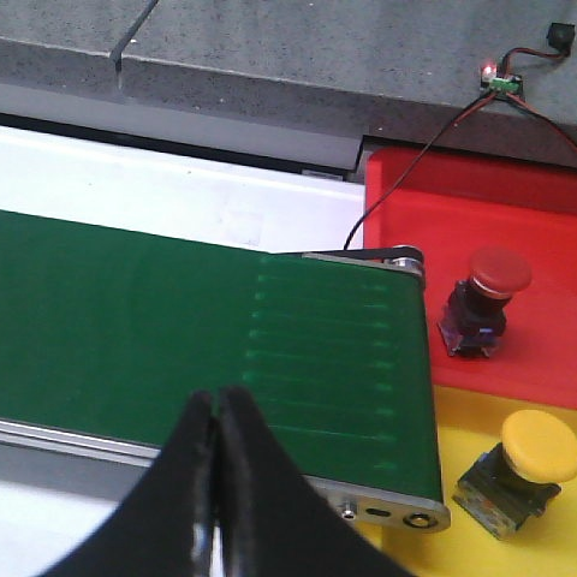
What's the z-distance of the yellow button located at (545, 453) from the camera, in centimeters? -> About 29.0 cm.
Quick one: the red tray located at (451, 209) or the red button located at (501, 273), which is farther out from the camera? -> It would be the red tray.
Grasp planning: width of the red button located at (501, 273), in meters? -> Around 0.035 m, I'd say.
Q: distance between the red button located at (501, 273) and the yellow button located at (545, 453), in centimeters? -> roughly 12.1 cm
